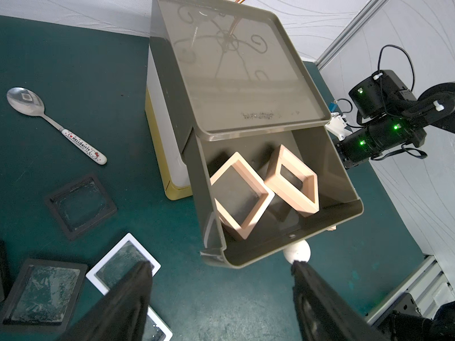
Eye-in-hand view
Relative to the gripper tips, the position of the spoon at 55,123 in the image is higher.
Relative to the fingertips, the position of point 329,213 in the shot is higher.
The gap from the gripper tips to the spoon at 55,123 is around 0.37 m.
